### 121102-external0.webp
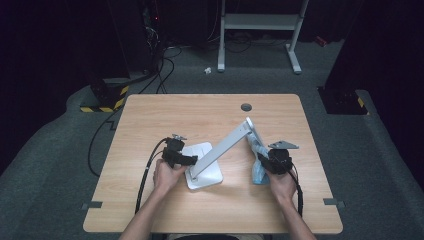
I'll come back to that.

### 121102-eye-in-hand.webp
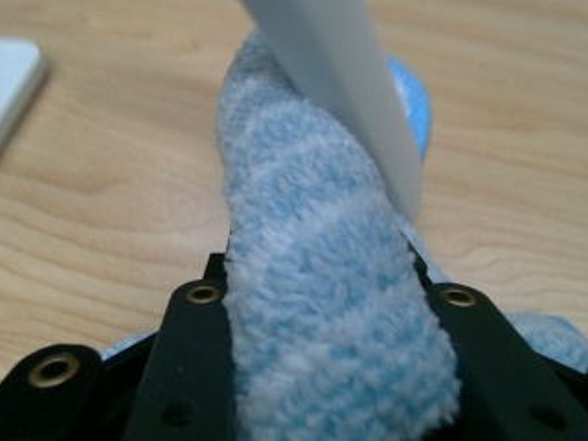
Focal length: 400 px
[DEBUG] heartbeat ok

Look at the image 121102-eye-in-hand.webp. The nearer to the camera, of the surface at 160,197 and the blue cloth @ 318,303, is the blue cloth @ 318,303.
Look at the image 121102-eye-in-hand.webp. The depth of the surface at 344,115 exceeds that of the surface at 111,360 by 3 cm.
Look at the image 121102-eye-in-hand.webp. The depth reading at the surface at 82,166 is 18 cm.
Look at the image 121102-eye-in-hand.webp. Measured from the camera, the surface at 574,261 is 15 cm away.
